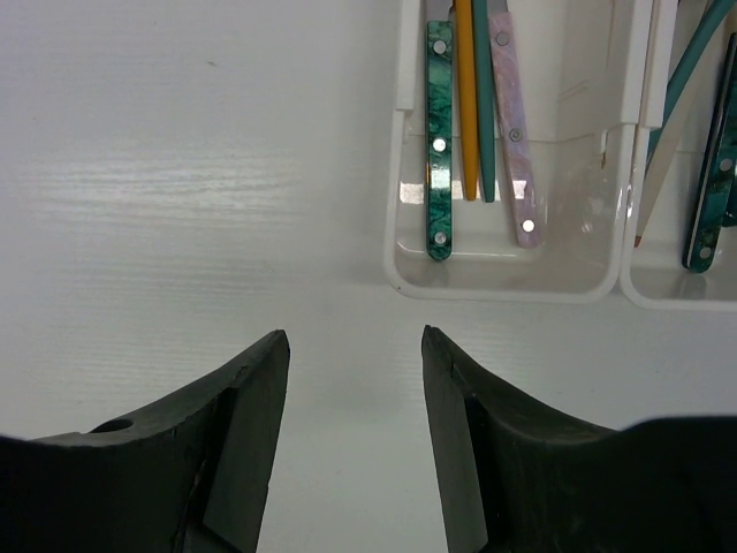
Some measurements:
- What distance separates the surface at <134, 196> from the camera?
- Roughly 0.233 m.
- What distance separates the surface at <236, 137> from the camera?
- Roughly 0.231 m.
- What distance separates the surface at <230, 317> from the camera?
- Roughly 0.245 m.
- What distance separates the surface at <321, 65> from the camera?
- Roughly 0.227 m.
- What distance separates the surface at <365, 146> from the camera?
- Roughly 0.234 m.
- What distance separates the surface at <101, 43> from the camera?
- Roughly 0.222 m.
